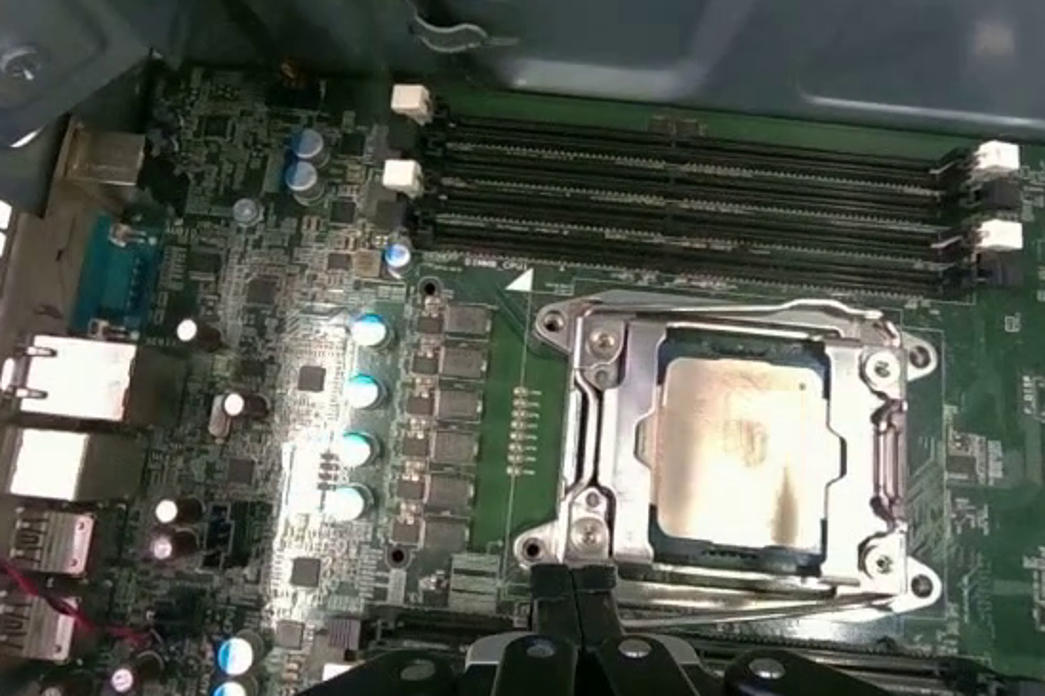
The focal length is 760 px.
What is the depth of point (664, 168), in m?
0.199
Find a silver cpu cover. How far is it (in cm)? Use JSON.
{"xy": [737, 456], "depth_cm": 17.9}
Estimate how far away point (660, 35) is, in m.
0.181
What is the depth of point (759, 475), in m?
0.178
